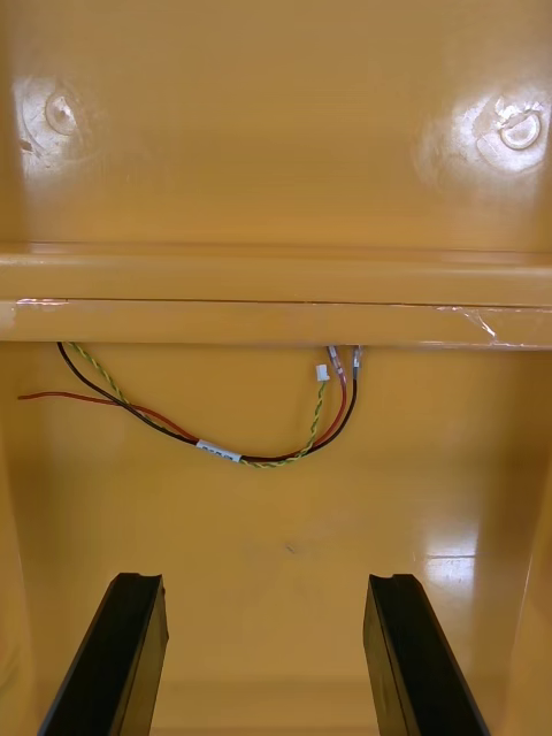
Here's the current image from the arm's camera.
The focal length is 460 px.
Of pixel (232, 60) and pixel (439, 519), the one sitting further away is pixel (439, 519).
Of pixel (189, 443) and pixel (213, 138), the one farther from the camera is pixel (189, 443).
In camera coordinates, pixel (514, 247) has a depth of 9 inches.
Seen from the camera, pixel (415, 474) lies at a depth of 10 inches.
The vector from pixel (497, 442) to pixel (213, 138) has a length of 8 inches.
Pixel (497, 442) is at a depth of 10 inches.
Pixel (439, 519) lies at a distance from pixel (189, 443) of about 6 inches.
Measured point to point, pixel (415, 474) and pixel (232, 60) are 9 inches apart.
